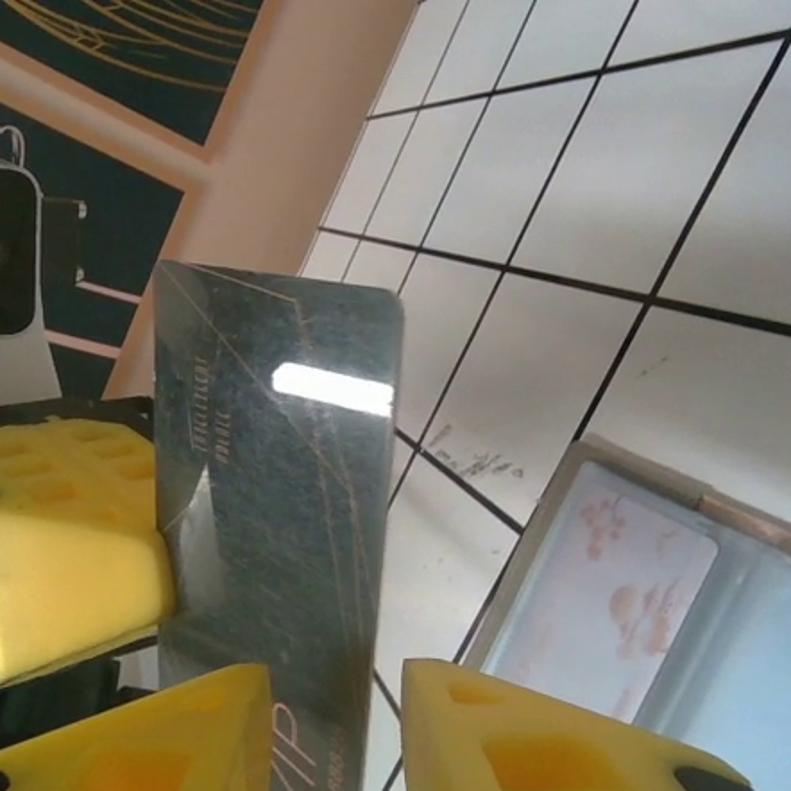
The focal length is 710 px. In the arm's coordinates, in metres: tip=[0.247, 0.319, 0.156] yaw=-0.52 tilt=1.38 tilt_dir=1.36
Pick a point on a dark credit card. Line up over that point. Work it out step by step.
Dark credit card: at (278, 519)
Where the gripper would land: (343, 699)
Offset right in the image: about 0.005 m, ignoring height (the point only appears left of the landing spot because of the viewpoint)
Offset up in the image: about 0.021 m
Image right, in the arm's axes = (cos(yaw), sin(yaw)) = (cos(-0.52), sin(-0.52)) = (0.868, -0.497)
Image up, in the arm's axes = (-sin(yaw), cos(yaw)) = (0.497, 0.868)
Move = offset right * image right + offset up * image up = 0.005 * (0.868, -0.497) + 0.021 * (0.497, 0.868) = (0.015, 0.016) m
New position = tip + move = (0.247, 0.319) + (0.015, 0.016) = (0.262, 0.335) m
Distance to move = sqrt(0.015^2 + 0.016^2) = 0.022 m
Lined up before the move (within 0.02 m)? 0.022 >= 0.02, so no
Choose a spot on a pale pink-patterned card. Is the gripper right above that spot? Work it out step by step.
Pale pink-patterned card: at (627, 600)
Where the gripper would land: (343, 699)
Offset right in the image: about -0.039 m, ignoring height (the point only appears right of the landing spot because of the viewpoint)
Offset up in the image: about 0.072 m
Image right, in the arm's axes = (cos(yaw), sin(yaw)) = (cos(-0.52), sin(-0.52)) = (0.868, -0.497)
Image up, in the arm's axes = (-sin(yaw), cos(yaw)) = (0.497, 0.868)
Move = offset right * image right + offset up * image up = -0.039 * (0.868, -0.497) + 0.072 * (0.497, 0.868) = (0.002, 0.082) m
New position = tip + move = (0.247, 0.319) + (0.002, 0.082) = (0.249, 0.401) m
Distance to move = sqrt(0.002^2 + 0.082^2) = 0.082 m
Lined up (within 0.02 m)? 0.082 >= 0.02, so no
